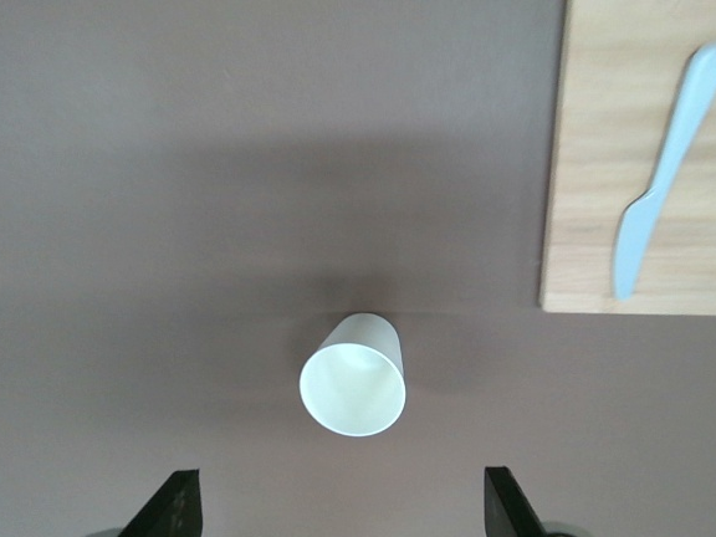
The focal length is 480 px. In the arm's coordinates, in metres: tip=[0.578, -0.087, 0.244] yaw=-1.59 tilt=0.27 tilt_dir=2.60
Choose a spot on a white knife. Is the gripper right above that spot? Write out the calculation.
White knife: at (707, 67)
Spot straight below the gripper: (398, 272)
Error right in the picture ≈ 0.196 m
Error up in the picture ≈ 0.144 m
Picture right, in the arm's axes = (cos(yaw), sin(yaw)) = (cos(-1.59), sin(-1.59)) = (-0.019, -1.000)
Picture up, in the arm's axes = (-sin(yaw), cos(yaw)) = (1.000, -0.019)
Move = error right * picture right + error up * picture up = 0.196 * (-0.019, -1.000) + 0.144 * (1.000, -0.019) = (0.140, -0.199) m
Goal = tip + move = (0.578, -0.087) + (0.140, -0.199) = (0.718, -0.286) m
Distance to move = sqrt(0.140^2 + (-0.199)^2) = 0.243 m
Lined up (within 0.02 m)? 0.243 >= 0.02, so no
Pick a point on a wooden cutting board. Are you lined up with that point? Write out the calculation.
Wooden cutting board: at (627, 50)
Spot straight below the gripper: (398, 272)
Error right in the picture ≈ 0.146 m
Error up in the picture ≈ 0.156 m
Picture right, in the arm's axes = (cos(yaw), sin(yaw)) = (cos(-1.59), sin(-1.59)) = (-0.019, -1.000)
Picture up, in the arm's axes = (-sin(yaw), cos(yaw)) = (1.000, -0.019)
Move = error right * picture right + error up * picture up = 0.146 * (-0.019, -1.000) + 0.156 * (1.000, -0.019) = (0.153, -0.149) m
Goal = tip + move = (0.578, -0.087) + (0.153, -0.149) = (0.731, -0.236) m
Distance to move = sqrt(0.153^2 + (-0.149)^2) = 0.214 m
Lined up (within 0.02 m)? 0.214 >= 0.02, so no
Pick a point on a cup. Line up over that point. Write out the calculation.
Cup: at (342, 392)
Spot straight below the gripper: (398, 272)
Error right in the picture ≈ -0.040 m
Error up in the picture ≈ -0.086 m
Picture right, in the arm's axes = (cos(yaw), sin(yaw)) = (cos(-1.59), sin(-1.59)) = (-0.019, -1.000)
Picture up, in the arm's axes = (-sin(yaw), cos(yaw)) = (1.000, -0.019)
Move = error right * picture right + error up * picture up = -0.040 * (-0.019, -1.000) + (-0.086) * (1.000, -0.019) = (-0.085, 0.042) m
Goal = tip + move = (0.578, -0.087) + (-0.085, 0.042) = (0.493, -0.045) m
Distance to move = sqrt((-0.085)^2 + 0.042^2) = 0.095 m
Lined up before moving (within 0.02 m)? 0.095 >= 0.02, so no
